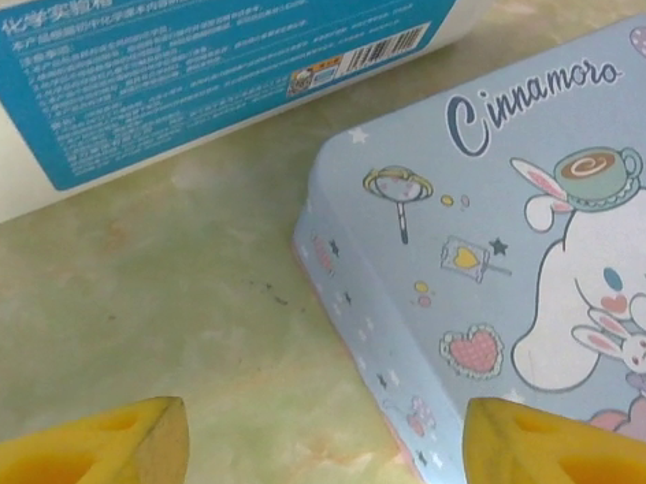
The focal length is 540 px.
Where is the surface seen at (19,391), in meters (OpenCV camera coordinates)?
(-0.111, 0.055, 0.197)

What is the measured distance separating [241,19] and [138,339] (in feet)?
0.413

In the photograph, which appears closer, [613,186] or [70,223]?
[613,186]

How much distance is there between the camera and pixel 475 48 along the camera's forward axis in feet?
0.971

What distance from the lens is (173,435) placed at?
8.8 centimetres

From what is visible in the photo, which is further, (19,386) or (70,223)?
(70,223)

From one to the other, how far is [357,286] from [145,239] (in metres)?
0.100

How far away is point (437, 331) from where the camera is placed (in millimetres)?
157

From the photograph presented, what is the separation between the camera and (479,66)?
292 millimetres

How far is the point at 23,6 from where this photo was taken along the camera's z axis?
117mm

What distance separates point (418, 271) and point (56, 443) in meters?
0.111

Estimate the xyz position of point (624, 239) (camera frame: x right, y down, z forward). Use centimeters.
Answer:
(10.1, -0.1, 18.0)

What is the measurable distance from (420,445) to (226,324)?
0.087 meters

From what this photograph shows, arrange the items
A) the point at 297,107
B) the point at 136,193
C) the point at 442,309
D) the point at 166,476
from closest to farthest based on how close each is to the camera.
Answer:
the point at 166,476
the point at 442,309
the point at 136,193
the point at 297,107

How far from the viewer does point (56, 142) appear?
0.567ft

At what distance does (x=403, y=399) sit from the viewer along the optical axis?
7.33 inches

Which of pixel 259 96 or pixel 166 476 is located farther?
pixel 259 96

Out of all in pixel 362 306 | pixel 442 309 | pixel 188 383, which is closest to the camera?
pixel 442 309

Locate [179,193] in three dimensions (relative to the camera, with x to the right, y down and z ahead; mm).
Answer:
(-62, -21, 234)

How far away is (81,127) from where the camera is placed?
0.172 meters

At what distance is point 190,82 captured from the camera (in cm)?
18.2

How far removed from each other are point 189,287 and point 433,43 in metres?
0.167
